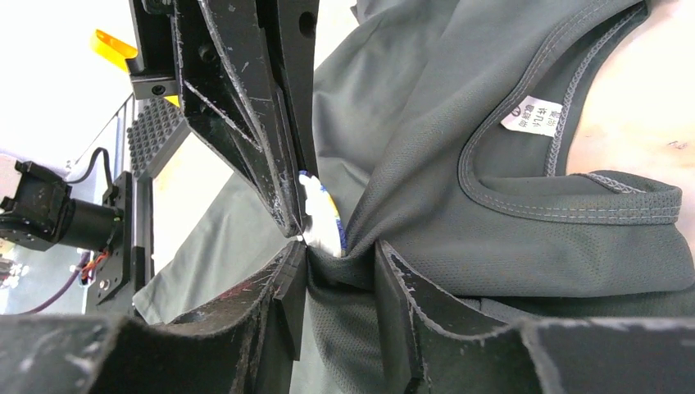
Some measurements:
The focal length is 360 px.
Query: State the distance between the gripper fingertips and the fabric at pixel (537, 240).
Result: 8 cm
